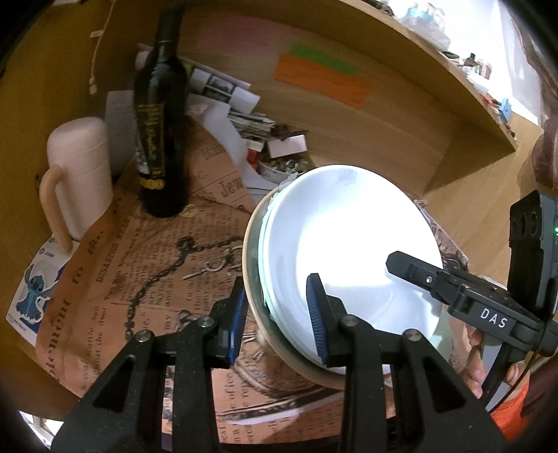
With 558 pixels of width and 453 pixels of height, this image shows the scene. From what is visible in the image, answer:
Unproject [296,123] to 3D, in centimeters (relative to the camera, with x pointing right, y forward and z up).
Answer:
(4.3, 46.1, 23.8)

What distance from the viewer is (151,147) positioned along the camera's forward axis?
0.223m

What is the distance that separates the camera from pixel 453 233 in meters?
0.455

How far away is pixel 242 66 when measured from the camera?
0.364 metres

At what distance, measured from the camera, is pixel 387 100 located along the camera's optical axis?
0.417 meters

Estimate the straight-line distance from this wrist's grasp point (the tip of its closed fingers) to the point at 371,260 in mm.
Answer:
76

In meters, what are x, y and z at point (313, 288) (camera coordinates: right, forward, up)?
(0.017, 0.102, -0.031)

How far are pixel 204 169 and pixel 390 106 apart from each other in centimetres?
46.6

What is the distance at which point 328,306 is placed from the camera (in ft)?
0.289

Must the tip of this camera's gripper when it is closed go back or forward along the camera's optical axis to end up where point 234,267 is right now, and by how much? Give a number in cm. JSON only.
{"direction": "forward", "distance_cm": 12.8}

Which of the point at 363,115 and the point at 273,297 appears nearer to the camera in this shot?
the point at 273,297

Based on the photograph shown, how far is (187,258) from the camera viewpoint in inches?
9.74

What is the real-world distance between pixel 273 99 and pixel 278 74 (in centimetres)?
6.2

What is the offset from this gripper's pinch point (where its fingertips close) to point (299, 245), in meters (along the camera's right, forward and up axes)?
(0.014, 0.012, 0.021)

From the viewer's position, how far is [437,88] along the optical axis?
1.038 feet

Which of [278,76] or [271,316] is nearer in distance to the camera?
[271,316]

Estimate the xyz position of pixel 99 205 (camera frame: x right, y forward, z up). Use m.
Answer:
(-0.225, 0.200, 0.025)

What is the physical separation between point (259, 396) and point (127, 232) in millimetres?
275

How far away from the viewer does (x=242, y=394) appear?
5.75 inches

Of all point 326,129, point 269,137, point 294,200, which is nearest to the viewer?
point 294,200

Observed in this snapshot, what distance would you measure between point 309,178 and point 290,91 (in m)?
0.381

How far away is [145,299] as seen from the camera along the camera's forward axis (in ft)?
0.604

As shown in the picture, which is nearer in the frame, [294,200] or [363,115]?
[294,200]

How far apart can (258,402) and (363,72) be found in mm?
604

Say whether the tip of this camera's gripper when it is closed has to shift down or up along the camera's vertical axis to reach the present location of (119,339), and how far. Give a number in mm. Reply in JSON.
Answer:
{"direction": "down", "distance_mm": 77}

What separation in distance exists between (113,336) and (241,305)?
171mm

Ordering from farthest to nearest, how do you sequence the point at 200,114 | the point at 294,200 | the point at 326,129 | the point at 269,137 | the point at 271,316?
the point at 326,129 → the point at 269,137 → the point at 200,114 → the point at 294,200 → the point at 271,316
